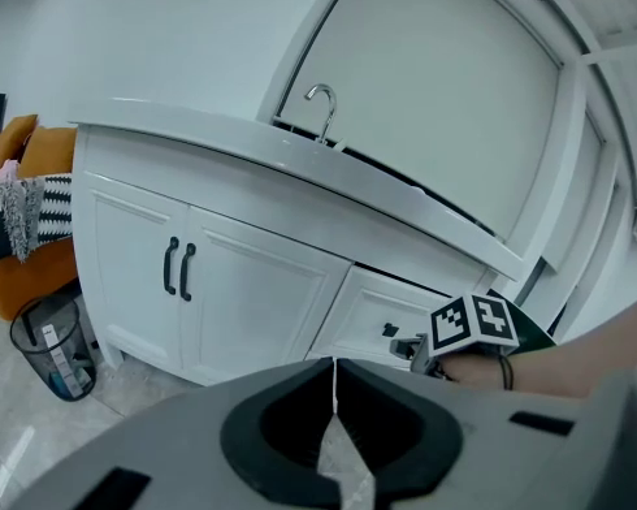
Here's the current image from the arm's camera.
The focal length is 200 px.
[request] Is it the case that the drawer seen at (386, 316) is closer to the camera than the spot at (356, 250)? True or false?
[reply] false
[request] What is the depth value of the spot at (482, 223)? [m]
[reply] 0.974 metres.
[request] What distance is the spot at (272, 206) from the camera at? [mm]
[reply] Depth: 298 millimetres.
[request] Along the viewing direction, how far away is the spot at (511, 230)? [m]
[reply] 0.989 metres, roughly.
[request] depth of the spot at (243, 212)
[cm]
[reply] Looks like 30.1 centimetres.
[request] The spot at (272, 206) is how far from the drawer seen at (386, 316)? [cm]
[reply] Around 30.5 centimetres, point to point.
